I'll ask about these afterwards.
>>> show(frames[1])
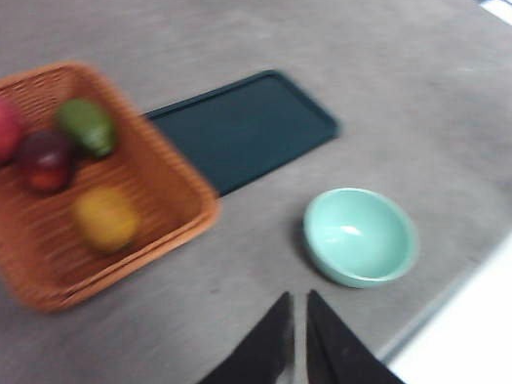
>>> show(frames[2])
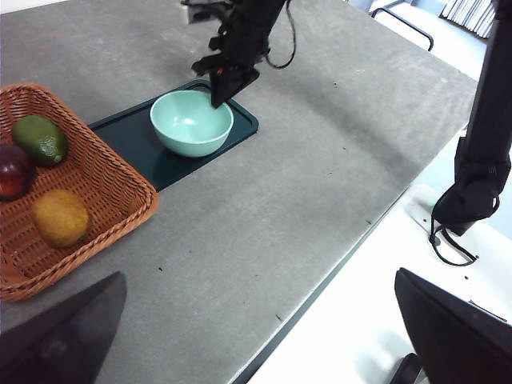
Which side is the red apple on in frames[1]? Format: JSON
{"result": "left"}

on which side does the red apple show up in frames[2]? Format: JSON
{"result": "left"}

